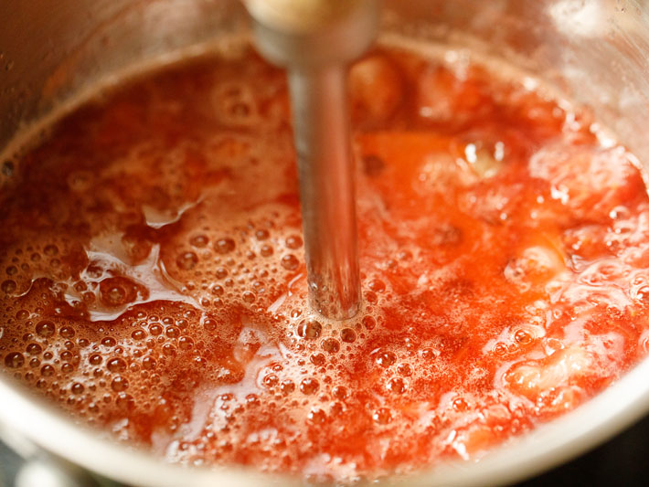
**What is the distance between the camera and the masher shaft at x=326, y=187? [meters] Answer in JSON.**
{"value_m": 0.444}

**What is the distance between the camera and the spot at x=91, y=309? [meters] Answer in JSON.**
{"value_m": 0.521}

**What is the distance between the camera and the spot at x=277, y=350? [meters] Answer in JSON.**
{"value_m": 0.502}

